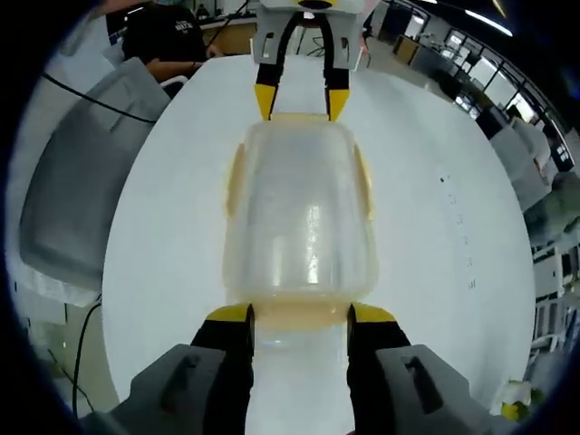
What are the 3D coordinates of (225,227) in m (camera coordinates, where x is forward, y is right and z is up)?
(0.220, -0.087, -0.007)

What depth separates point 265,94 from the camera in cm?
15.7

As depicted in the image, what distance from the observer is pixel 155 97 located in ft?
0.913

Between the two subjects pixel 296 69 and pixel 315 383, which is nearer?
pixel 315 383

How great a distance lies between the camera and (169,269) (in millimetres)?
191

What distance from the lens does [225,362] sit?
53 mm

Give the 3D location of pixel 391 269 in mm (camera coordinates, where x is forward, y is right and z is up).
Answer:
(221, 122, -63)

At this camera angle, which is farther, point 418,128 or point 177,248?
point 418,128

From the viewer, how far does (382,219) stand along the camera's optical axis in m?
0.247

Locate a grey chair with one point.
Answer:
[77,199]

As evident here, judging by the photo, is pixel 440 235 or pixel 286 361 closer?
pixel 286 361

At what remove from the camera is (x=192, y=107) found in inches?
12.01

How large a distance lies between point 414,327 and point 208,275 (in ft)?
0.885

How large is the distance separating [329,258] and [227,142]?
0.233 metres

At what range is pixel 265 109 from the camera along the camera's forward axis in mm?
171

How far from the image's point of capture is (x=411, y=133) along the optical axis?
0.345 m

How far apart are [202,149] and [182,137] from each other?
0.202 ft

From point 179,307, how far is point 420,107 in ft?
2.369
